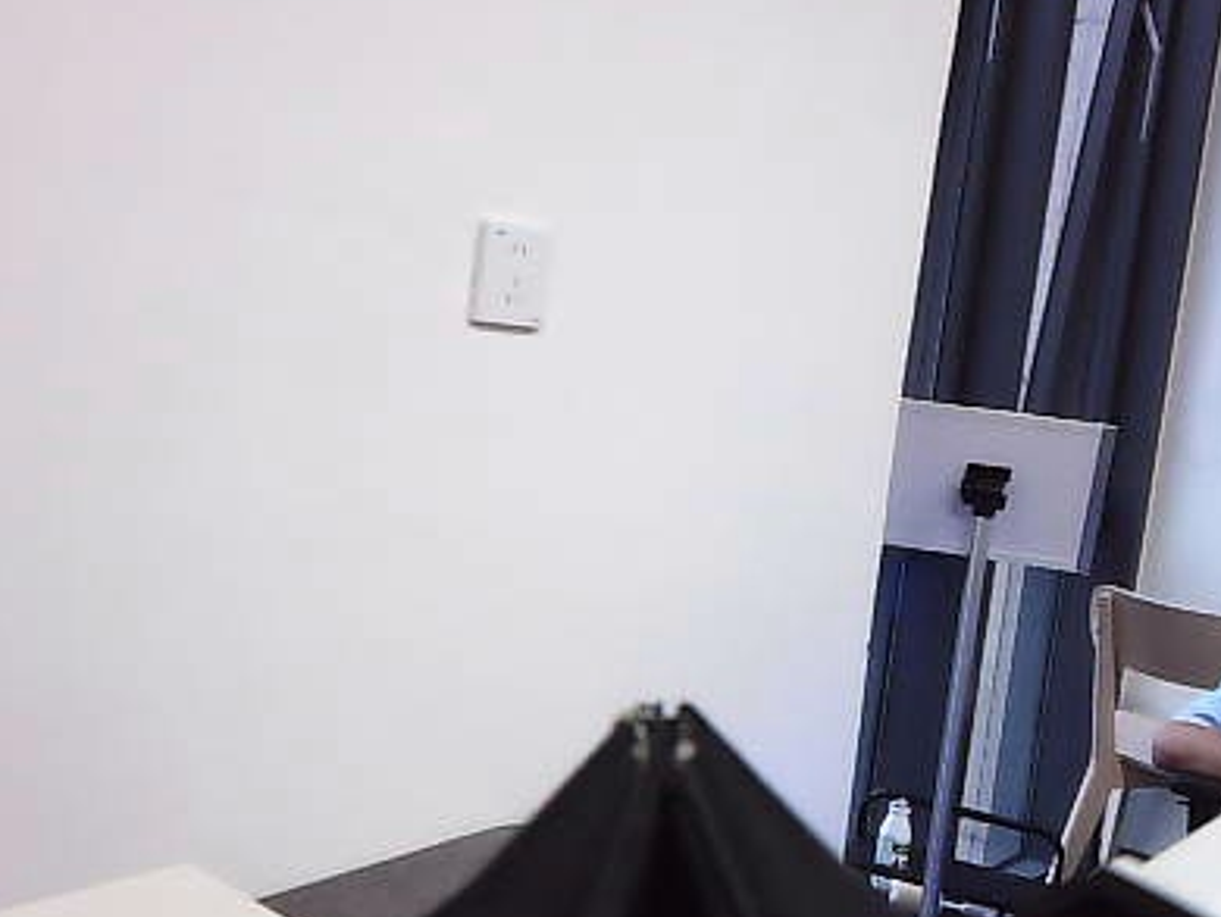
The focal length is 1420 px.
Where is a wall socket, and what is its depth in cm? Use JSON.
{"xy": [508, 261], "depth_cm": 123.8}
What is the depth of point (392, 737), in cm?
122.3
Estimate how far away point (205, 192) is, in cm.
98.0
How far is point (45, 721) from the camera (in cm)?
94.6
